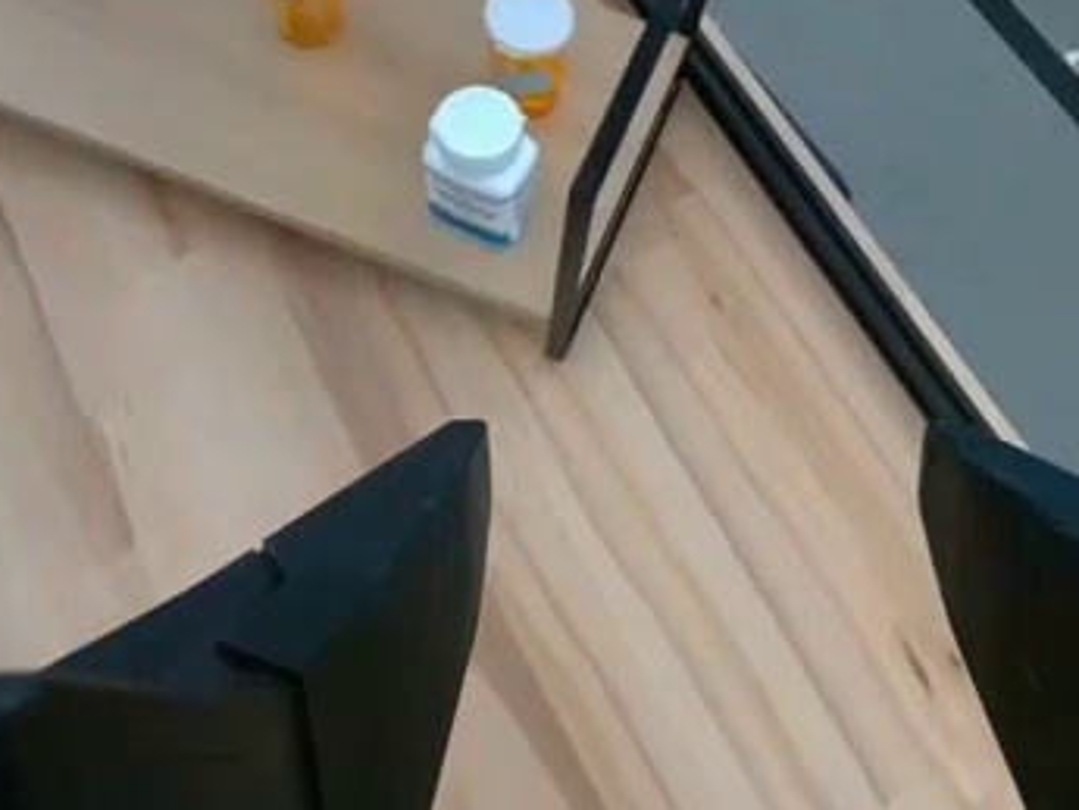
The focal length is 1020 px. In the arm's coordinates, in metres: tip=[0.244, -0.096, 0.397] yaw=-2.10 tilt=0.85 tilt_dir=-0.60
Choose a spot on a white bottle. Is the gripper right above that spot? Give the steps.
White bottle: at (480, 154)
Spot straight below the gripper: (565, 730)
Error right in the image ≈ -0.049 m
Error up in the image ≈ 0.225 m
Image right, in the arm's axes = (cos(yaw), sin(yaw)) = (cos(-2.10), sin(-2.10)) = (-0.505, -0.863)
Image up, in the arm's axes = (-sin(yaw), cos(yaw)) = (0.863, -0.505)
Move = error right × image right + error up × image up = -0.049 × (-0.505, -0.863) + 0.225 × (0.863, -0.505) = (0.219, -0.071) m
Goal = tip + move = (0.244, -0.096) + (0.219, -0.071) = (0.463, -0.167) m
Distance to move = √(0.219² + (-0.071)²) = 0.230 m
Lined up (within 0.02 m)? 0.230 ≥ 0.02, so no
